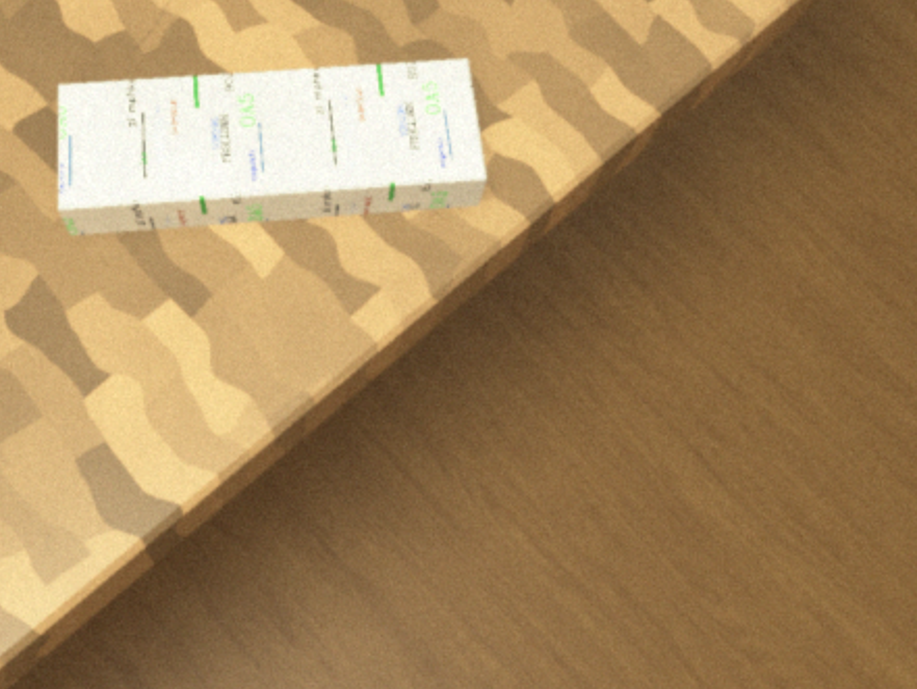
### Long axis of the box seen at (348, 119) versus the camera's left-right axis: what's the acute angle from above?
about 7°

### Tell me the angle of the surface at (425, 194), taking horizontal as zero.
about 90°

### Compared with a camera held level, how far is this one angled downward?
about 70°

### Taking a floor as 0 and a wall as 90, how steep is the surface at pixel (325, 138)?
about 0°

